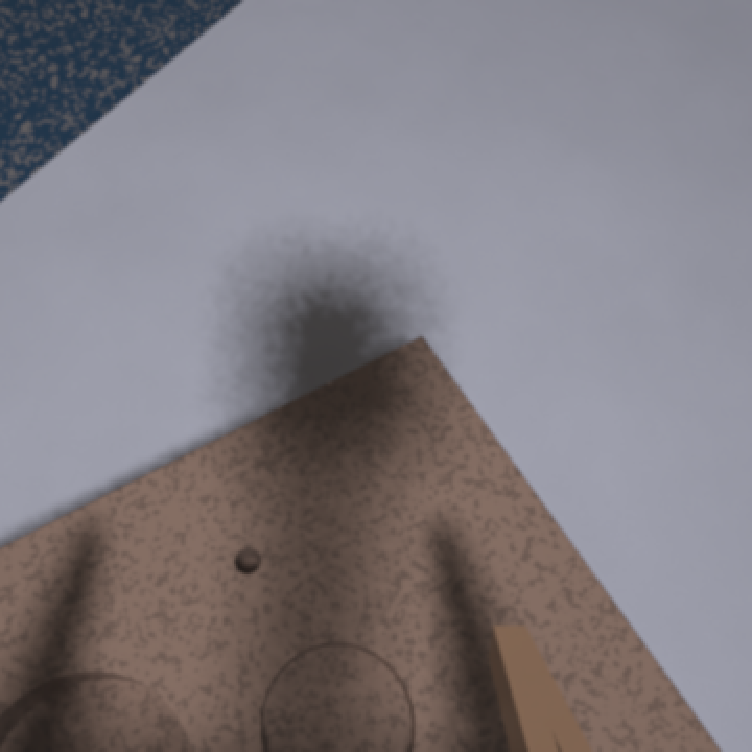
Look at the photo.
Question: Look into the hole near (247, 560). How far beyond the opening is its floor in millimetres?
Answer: 8mm.

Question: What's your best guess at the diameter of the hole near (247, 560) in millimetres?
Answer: 5mm.

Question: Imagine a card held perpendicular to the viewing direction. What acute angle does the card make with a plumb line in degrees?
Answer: 62°.

